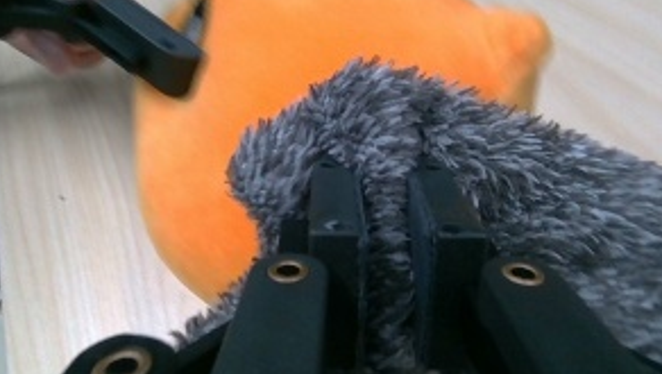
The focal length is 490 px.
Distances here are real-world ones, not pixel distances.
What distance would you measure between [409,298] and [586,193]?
0.042 m

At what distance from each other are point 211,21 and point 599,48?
0.647ft

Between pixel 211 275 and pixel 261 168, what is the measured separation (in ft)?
0.133

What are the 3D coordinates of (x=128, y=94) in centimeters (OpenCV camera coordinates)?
(-11.6, -5.3, 27.8)

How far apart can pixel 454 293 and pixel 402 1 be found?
4.07 inches

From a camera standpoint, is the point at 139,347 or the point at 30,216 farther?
the point at 30,216

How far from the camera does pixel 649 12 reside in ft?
0.844

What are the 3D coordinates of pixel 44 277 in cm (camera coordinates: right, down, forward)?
(-11.9, 3.8, 20.5)

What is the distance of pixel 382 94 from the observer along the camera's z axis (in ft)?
0.347

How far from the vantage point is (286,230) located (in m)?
0.085

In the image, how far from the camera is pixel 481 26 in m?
0.148

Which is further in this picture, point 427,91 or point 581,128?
point 581,128

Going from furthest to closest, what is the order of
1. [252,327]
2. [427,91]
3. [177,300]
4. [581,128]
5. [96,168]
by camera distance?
[96,168] > [581,128] > [177,300] > [427,91] > [252,327]

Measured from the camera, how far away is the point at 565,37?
0.837ft

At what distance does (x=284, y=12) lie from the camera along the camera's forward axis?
0.145 m

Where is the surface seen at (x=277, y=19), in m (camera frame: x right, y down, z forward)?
(-0.016, -0.050, 0.144)

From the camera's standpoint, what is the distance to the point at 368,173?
97 millimetres

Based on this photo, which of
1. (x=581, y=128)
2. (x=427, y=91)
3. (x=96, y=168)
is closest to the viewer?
(x=427, y=91)

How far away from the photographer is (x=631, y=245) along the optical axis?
0.303ft

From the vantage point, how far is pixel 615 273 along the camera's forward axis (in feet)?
0.301

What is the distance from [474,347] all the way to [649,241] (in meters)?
0.046

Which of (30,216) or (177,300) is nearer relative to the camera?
(177,300)

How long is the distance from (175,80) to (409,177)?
86 mm
